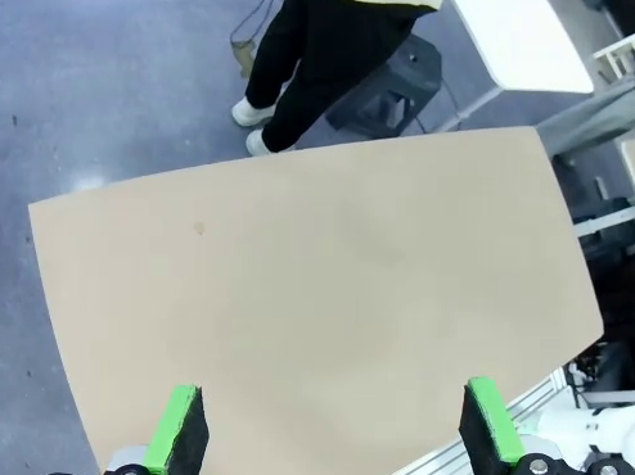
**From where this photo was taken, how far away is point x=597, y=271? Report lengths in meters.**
2.223

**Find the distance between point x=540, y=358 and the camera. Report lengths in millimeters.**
944

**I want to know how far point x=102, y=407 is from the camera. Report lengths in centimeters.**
58.4

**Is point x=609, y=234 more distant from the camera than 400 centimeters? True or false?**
False.

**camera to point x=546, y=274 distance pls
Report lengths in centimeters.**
102.1

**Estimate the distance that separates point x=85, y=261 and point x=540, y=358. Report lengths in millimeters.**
933

